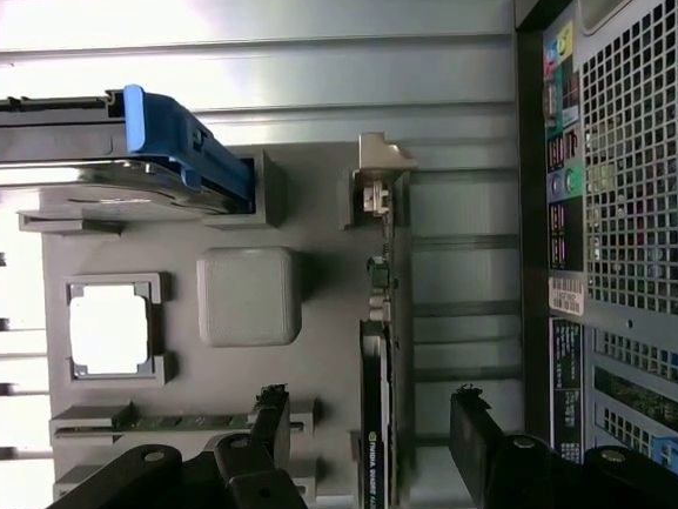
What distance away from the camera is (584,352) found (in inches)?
10.14

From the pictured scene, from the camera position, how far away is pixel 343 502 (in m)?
0.276

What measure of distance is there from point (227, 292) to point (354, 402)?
165mm

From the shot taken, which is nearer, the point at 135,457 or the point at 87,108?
the point at 135,457

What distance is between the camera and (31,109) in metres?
0.123

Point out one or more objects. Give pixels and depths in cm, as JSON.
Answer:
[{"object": "gpu", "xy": [376, 380], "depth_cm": 19.6}]

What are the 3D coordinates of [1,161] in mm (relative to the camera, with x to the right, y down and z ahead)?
(-90, -25, 124)

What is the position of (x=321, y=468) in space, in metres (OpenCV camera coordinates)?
(-0.010, 0.127, 0.270)

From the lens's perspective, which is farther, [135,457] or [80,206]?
[80,206]

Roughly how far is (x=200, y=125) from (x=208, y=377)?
169 millimetres

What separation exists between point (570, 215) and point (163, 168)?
0.636 ft

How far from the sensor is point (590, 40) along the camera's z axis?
0.688 ft

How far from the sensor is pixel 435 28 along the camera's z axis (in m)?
0.273

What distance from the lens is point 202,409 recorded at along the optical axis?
0.272 m

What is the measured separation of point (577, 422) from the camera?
0.842 feet

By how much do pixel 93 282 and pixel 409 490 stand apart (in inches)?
8.69

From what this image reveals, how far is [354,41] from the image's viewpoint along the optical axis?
0.275 m

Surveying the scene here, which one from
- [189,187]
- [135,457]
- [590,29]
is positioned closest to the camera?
[135,457]
